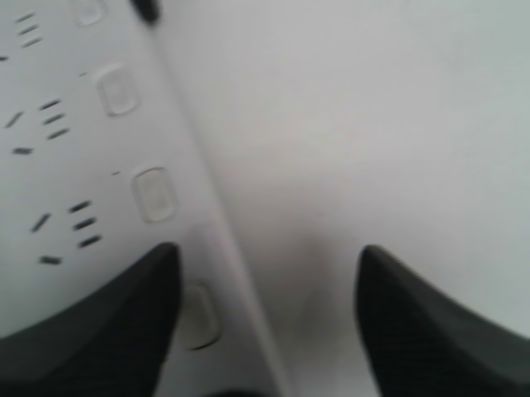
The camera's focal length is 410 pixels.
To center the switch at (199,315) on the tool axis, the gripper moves 2.1 centimetres to the left and 0.7 centimetres down.
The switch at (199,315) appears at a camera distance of 12.3 centimetres.
